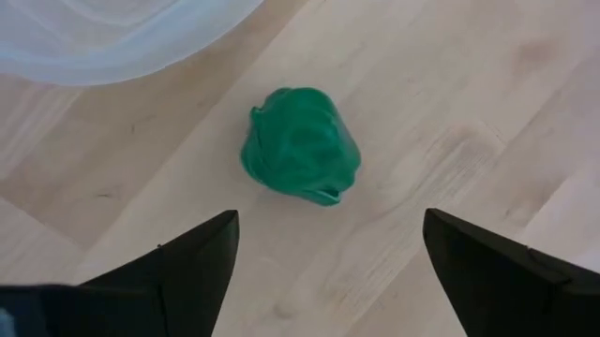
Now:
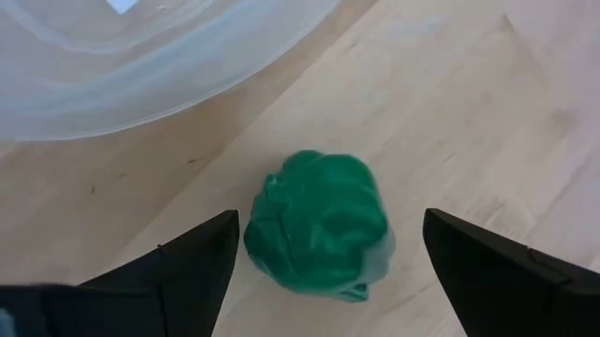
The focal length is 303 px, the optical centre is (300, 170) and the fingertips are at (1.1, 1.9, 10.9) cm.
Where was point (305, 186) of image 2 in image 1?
[277, 111]
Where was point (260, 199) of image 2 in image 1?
[251, 128]
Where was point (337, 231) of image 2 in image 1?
[301, 142]
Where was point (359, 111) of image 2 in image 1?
[336, 55]
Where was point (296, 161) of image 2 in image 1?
[275, 95]
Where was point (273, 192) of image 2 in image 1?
[255, 119]
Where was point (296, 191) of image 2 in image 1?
[269, 115]
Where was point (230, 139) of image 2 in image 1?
[230, 83]
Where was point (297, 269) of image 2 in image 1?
[273, 172]
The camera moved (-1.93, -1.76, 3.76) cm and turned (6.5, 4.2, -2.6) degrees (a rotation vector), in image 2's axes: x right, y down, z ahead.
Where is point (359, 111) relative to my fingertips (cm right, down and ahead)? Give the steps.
In image 1: (336, 55)
Lens distortion: small
Corrected for the turn = (336, 55) rotated by (-6.5, -4.2, 2.6) degrees = (317, 95)
Disparity in x = 317 − 359 = -42 px
Pixels from centre = 317 − 300 = 17 px
Depth = (focal length × move right − pixels from centre × move ahead) / disparity = (303 × (-1.93) − 17 × 3.76) / (-42) = (-584.79 − 63.92) / (-42) = -648.71 / (-42) = 15.4 cm
Right of the camera = (x − centre x) × depth / focal length = (359 − 300) × 15.4 / 303 = 3.0 cm
Down from the camera = (y − centre y) × depth / focal length = (111 − 170) × 15.4 / 303 = -3.0 cm
Offset = (right, down, depth) − fingertips = (3.0, -3.0, 15.4) − (1.1, 1.9, 10.9) = (1.9, -4.9, 4.5) cm
Would closing now pinch that exact spot? no
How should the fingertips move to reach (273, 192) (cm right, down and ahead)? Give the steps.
In image 1: (255, 119)
Lens distortion: small
Corrected for the turn = (255, 119) rotated by (-6.5, -4.2, 2.6) degrees = (234, 151)
Disparity in y = 151 − 192 = -41 px
Pixels from centre = 151 − 170 = -19 px
Depth = (focal length × move down − pixels from centre × move ahead) / disparity = (303 × (-1.76) − (-19) × 3.76) / (-41) = (-533.28 − (-71.44)) / (-41) = -461.84 / (-41) = 11.3 cm
Right of the camera = (x − centre x) × depth / focal length = (273 − 300) × 11.3 / 303 = -1.0 cm
Down from the camera = (y − centre y) × depth / focal length = (192 − 170) × 11.3 / 303 = 0.8 cm
Offset = (right, down, depth) − fingertips = (-1.0, 0.8, 11.3) − (1.1, 1.9, 10.9) = (-2.1, -1.1, 0.4) cm
Would closing now pinch that exact spot? maybe
